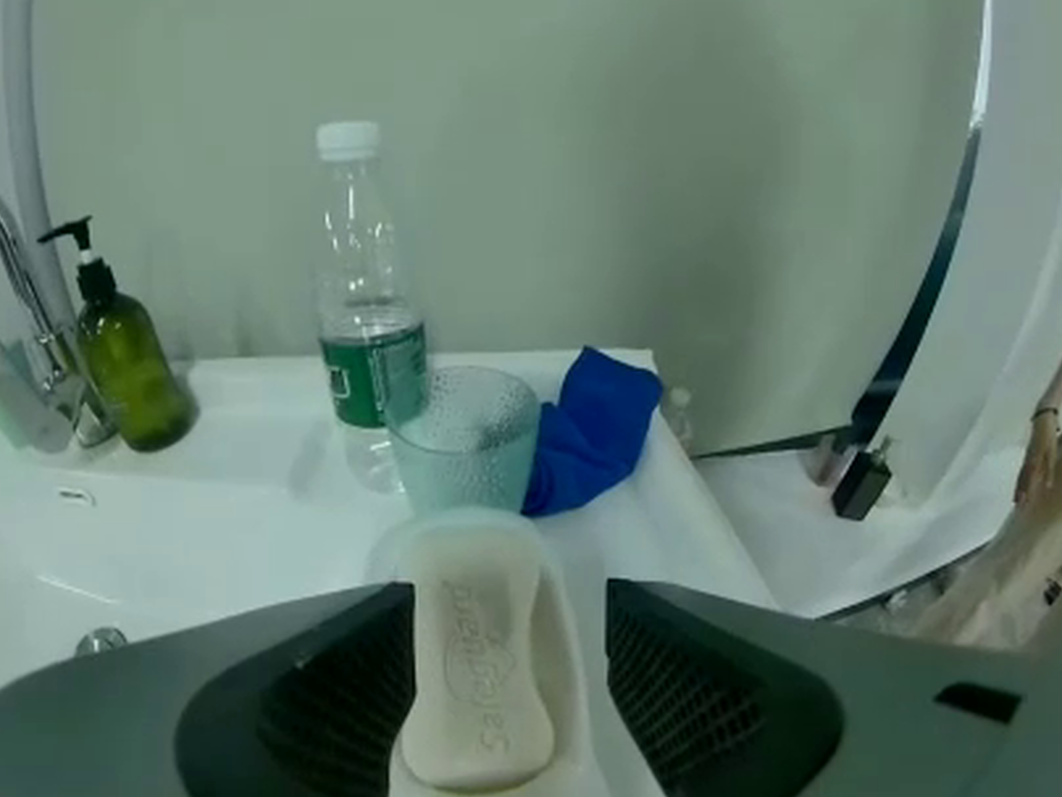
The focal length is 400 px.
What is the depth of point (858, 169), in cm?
47.0
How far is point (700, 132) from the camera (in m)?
0.429
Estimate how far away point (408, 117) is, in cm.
38.5
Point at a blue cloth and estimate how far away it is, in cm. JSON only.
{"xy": [598, 419], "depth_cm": 30.4}
